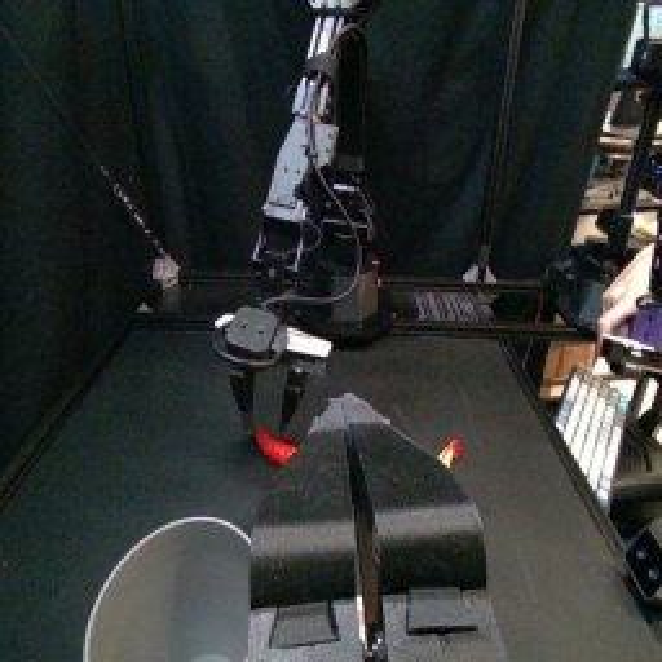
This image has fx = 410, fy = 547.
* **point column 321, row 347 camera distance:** 21.7 inches
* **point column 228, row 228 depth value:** 40.9 inches
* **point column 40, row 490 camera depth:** 21.8 inches
